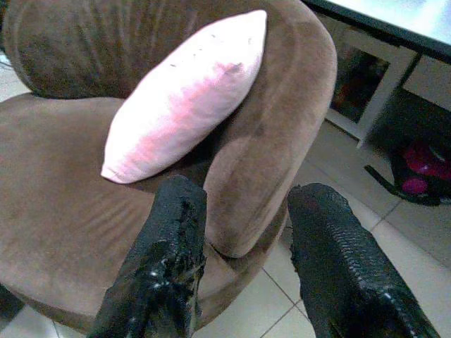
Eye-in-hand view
The length of the pillow is about 17.3 inches.
The range from the camera to the pillow is 16.7 inches.
